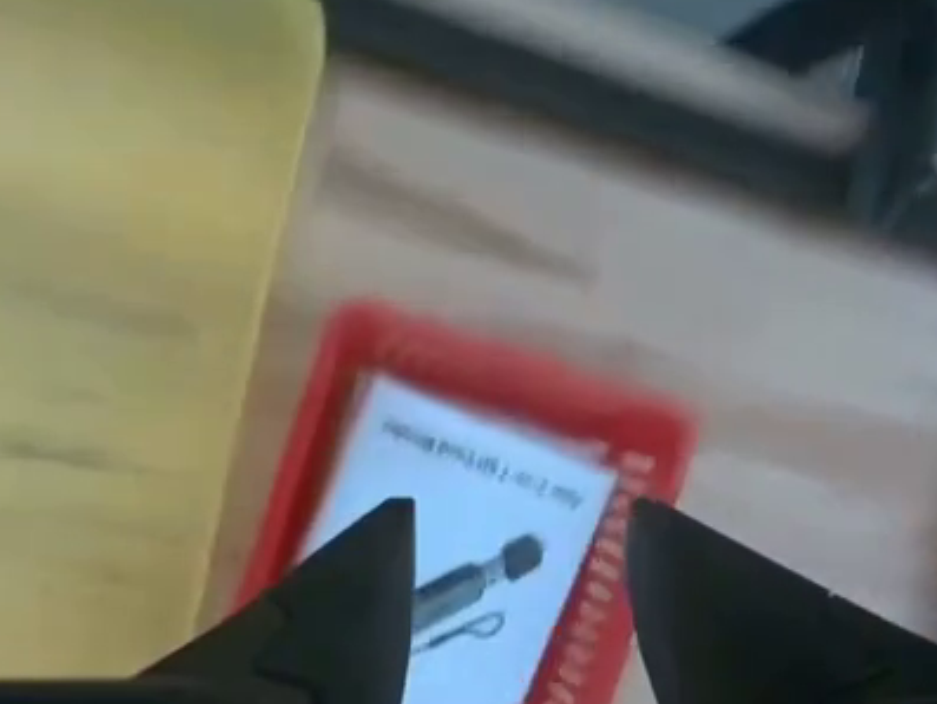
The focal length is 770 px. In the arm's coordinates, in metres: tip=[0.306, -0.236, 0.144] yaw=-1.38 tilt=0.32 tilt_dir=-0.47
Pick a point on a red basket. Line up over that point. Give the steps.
Red basket: pixel (473, 369)
Where the gripper would land: (404, 414)
Gap right in the image ≈ 0.018 m
Gap up in the image ≈ 0.014 m
Image right, in the arm's axes = (cos(yaw), sin(yaw)) = (cos(-1.38), sin(-1.38)) = (0.190, -0.982)
Image up, in the arm's axes = (-sin(yaw), cos(yaw)) = (0.982, 0.190)
Move = gap right × image right + gap up × image up = 0.018 × (0.190, -0.982) + 0.014 × (0.982, 0.190) = (0.017, -0.015) m
Target = tip + move = (0.306, -0.236) + (0.017, -0.015) = (0.323, -0.251) m
Distance to move = √(0.017² + (-0.015)²) = 0.023 m
Lined up already (within 0.02 m)? 0.023 ≥ 0.02, so no
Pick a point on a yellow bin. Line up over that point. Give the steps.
Yellow bin: pixel (1, 133)
Where the gripper would land: (404, 414)
Gap right in the image ≈ -0.116 m
Gap up in the image ≈ 0.083 m
Image right, in the arm's axes = (cos(yaw), sin(yaw)) = (cos(-1.38), sin(-1.38)) = (0.190, -0.982)
Image up, in the arm's axes = (-sin(yaw), cos(yaw)) = (0.982, 0.190)
Move = gap right × image right + gap up × image up = -0.116 × (0.190, -0.982) + 0.083 × (0.982, 0.190) = (0.059, 0.130) m
Target = tip + move = (0.306, -0.236) + (0.059, 0.130) = (0.365, -0.106) m
Distance to move = √(0.059² + 0.130²) = 0.143 m
Lined up already (within 0.02 m)? 0.143 ≥ 0.02, so no
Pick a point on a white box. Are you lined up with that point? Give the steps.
White box: pixel (503, 492)
Where the gripper would land: (404, 414)
Gap right in the image ≈ 0.031 m
Gap up in the image ≈ -0.025 m
Image right, in the arm's axes = (cos(yaw), sin(yaw)) = (cos(-1.38), sin(-1.38)) = (0.190, -0.982)
Image up, in the arm's axes = (-sin(yaw), cos(yaw)) = (0.982, 0.190)
Move = gap right × image right + gap up × image up = 0.031 × (0.190, -0.982) + (-0.025) × (0.982, 0.190) = (-0.019, -0.035) m
Target = tip + move = (0.306, -0.236) + (-0.019, -0.035) = (0.287, -0.271) m
Distance to move = √((-0.019)² + (-0.035)²) = 0.040 m
Lined up (within 0.02 m)? 0.040 ≥ 0.02, so no
